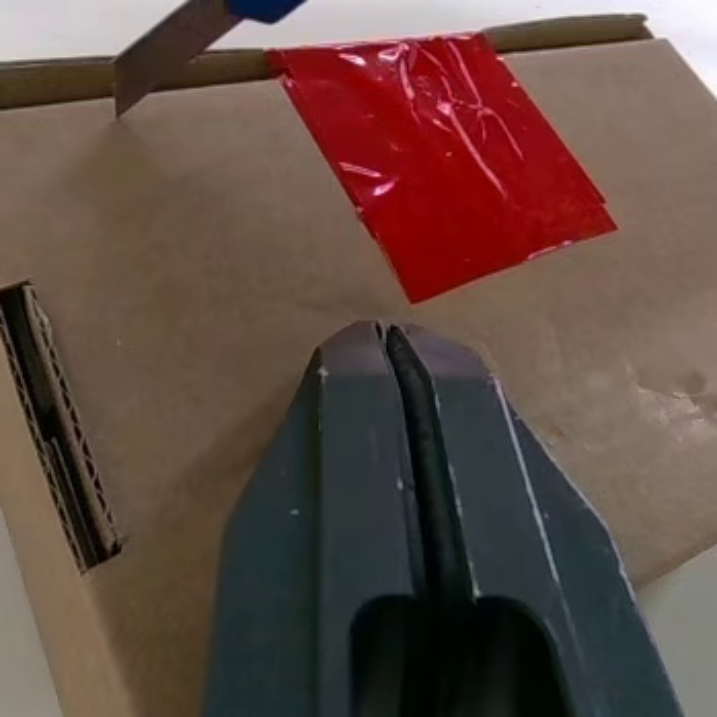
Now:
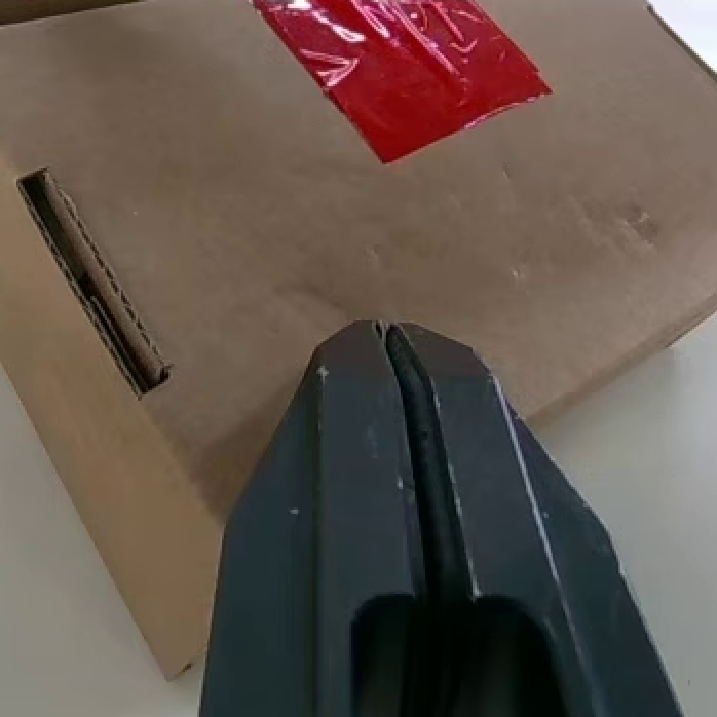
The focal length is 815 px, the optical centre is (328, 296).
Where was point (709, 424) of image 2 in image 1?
hidden
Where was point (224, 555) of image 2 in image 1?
on the gripper
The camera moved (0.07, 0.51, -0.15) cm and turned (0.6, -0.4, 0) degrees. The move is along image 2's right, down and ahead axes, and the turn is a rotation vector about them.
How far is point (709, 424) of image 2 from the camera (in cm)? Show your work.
Match in image 1: hidden, so can't triangulate
Estimated depth ~ 17.4 cm
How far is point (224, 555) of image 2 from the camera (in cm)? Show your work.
Match in image 1: it moves with the camera, so can't triangulate
Estimated depth ~ 6.2 cm
